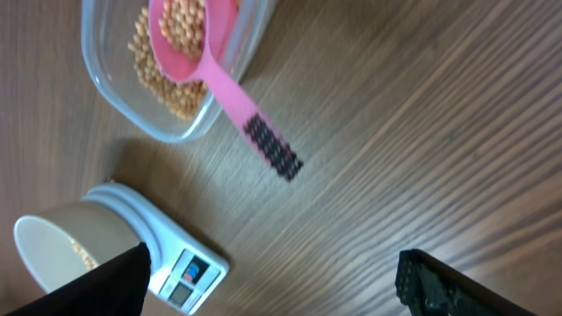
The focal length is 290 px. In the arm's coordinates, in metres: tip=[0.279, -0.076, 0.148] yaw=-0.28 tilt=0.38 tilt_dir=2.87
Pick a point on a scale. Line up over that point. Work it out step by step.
Scale: at (175, 262)
Going straight down, the gripper lands at: (352, 123)
Gap right in the picture ≈ -0.203 m
Gap up in the picture ≈ -0.212 m
Picture right, in the arm's axes = (cos(yaw), sin(yaw)) = (cos(-0.28), sin(-0.28)) = (0.961, -0.276)
Picture up, in the arm's axes = (-sin(yaw), cos(yaw)) = (0.276, 0.961)
Move = gap right × picture right + gap up × picture up = -0.203 × (0.961, -0.276) + (-0.212) × (0.276, 0.961) = (-0.254, -0.148) m
Goal = tip + move = (0.279, -0.076) + (-0.254, -0.148) = (0.025, -0.224) m
Length of the move = √((-0.254)² + (-0.148)²) = 0.294 m
Lined up before the move (within 0.02 m)? 0.294 ≥ 0.02, so no
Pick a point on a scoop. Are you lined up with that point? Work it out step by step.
Scoop: at (219, 79)
Going straight down, the gripper lands at: (352, 123)
Gap right in the picture ≈ -0.070 m
Gap up in the picture ≈ 0.042 m
Picture right, in the arm's axes = (cos(yaw), sin(yaw)) = (cos(-0.28), sin(-0.28)) = (0.961, -0.276)
Picture up, in the arm's axes = (-sin(yaw), cos(yaw)) = (0.276, 0.961)
Move = gap right × picture right + gap up × picture up = -0.070 × (0.961, -0.276) + 0.042 × (0.276, 0.961) = (-0.056, 0.060) m
Goal = tip + move = (0.279, -0.076) + (-0.056, 0.060) = (0.223, -0.016) m
Length of the move = √((-0.056)² + 0.060²) = 0.082 m
Lined up (within 0.02 m)? 0.082 ≥ 0.02, so no
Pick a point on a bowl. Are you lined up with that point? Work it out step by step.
Bowl: at (52, 246)
Going straight down, the gripper lands at: (352, 123)
Gap right in the picture ≈ -0.360 m
Gap up in the picture ≈ -0.195 m
Picture right, in the arm's axes = (cos(yaw), sin(yaw)) = (cos(-0.28), sin(-0.28)) = (0.961, -0.276)
Picture up, in the arm's axes = (-sin(yaw), cos(yaw)) = (0.276, 0.961)
Move = gap right × picture right + gap up × picture up = -0.360 × (0.961, -0.276) + (-0.195) × (0.276, 0.961) = (-0.400, -0.088) m
Goal = tip + move = (0.279, -0.076) + (-0.400, -0.088) = (-0.121, -0.164) m
Length of the move = √((-0.400)² + (-0.088)²) = 0.410 m
Lined up (within 0.02 m)? 0.410 ≥ 0.02, so no
